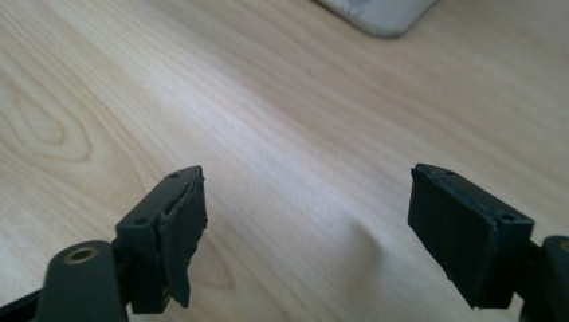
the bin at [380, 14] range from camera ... 16.0 centimeters
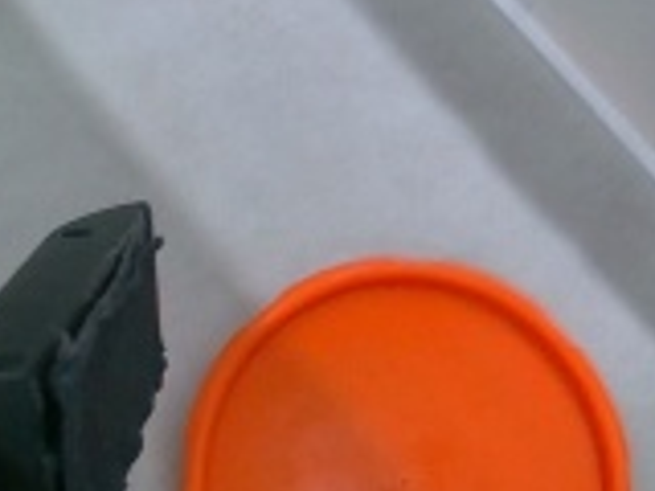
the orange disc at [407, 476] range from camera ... 30.6 centimeters
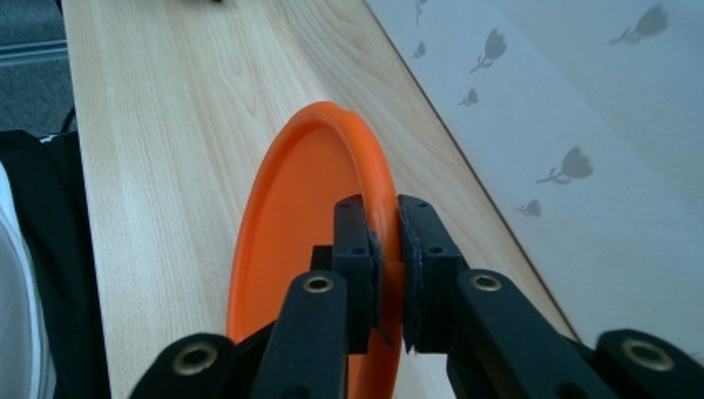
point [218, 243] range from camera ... 23.4 centimeters
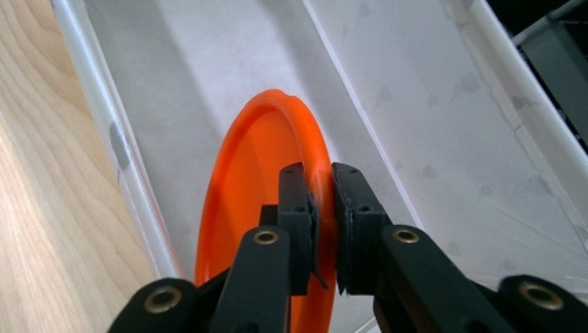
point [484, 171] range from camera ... 28.3 centimeters
